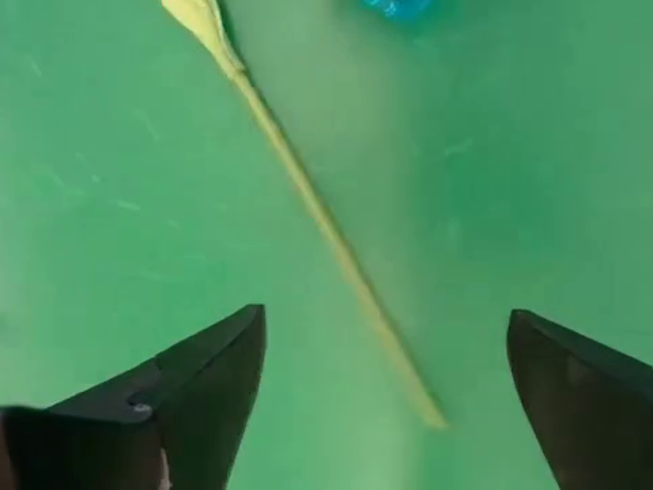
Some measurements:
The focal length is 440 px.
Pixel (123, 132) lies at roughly 19.4 cm from the camera.
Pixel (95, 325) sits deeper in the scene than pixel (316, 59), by 4.5 cm.
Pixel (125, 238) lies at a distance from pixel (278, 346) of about 8.6 cm.
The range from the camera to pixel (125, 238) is 20.6 cm.
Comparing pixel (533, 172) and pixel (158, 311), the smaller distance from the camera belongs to pixel (533, 172).
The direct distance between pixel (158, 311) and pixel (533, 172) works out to 17.8 cm.
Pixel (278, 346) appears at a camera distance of 20.7 cm.
